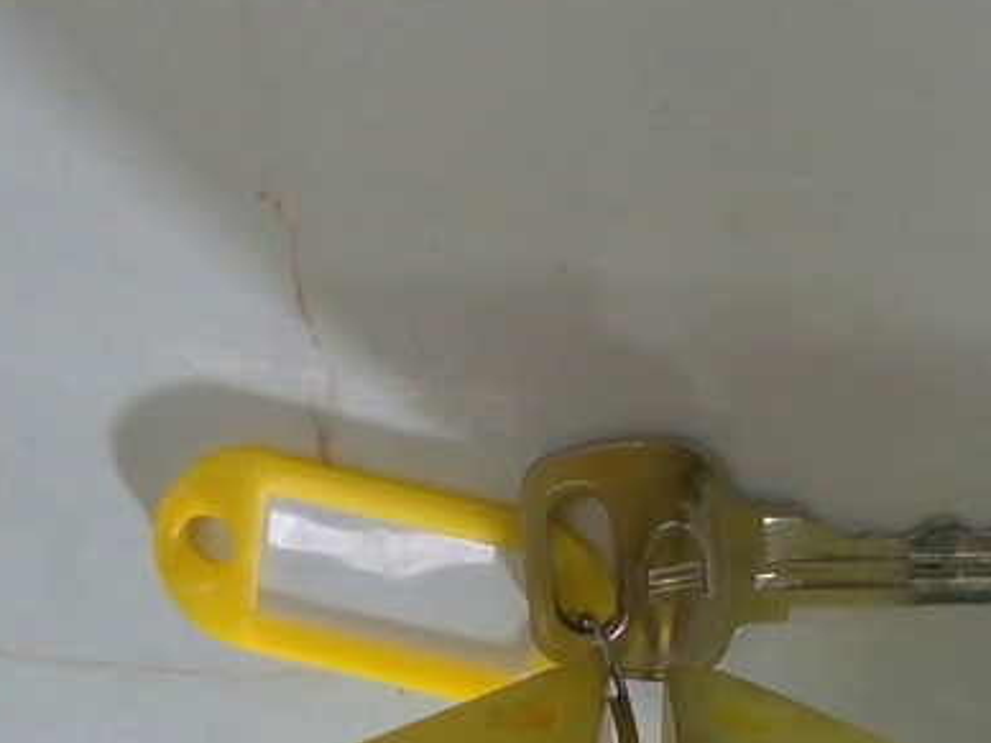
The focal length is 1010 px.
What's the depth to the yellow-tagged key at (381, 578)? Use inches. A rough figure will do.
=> 4 in
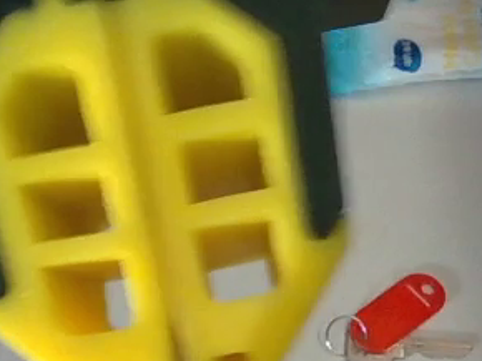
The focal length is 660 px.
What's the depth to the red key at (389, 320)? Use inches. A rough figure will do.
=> 11 in
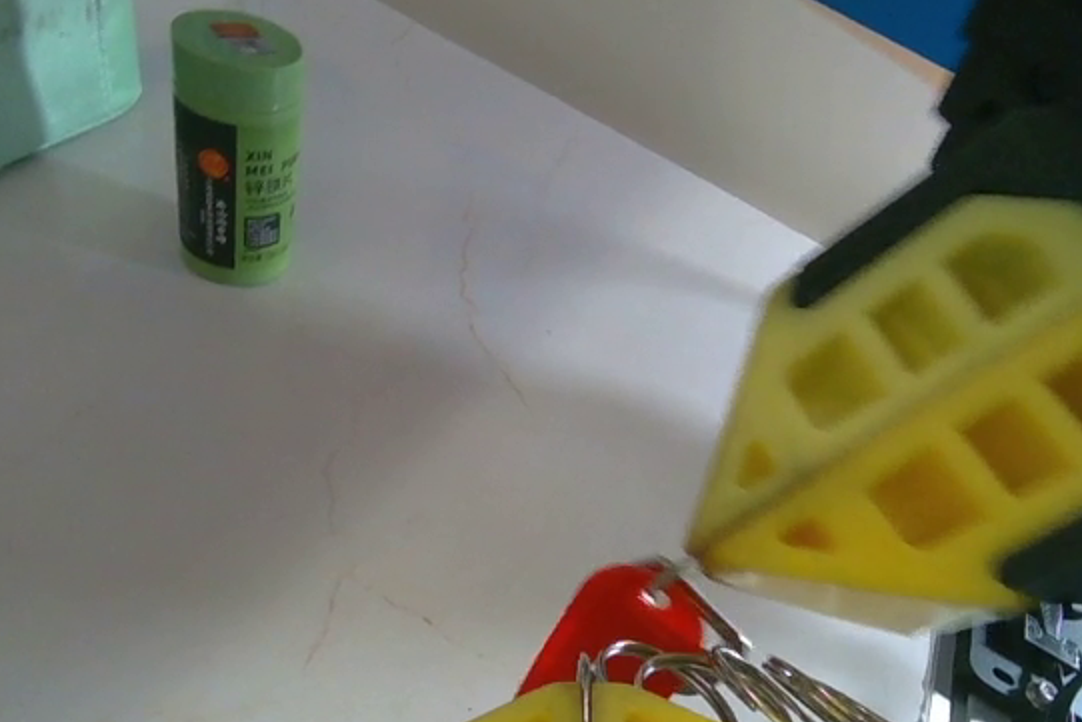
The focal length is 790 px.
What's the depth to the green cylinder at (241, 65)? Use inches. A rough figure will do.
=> 12 in
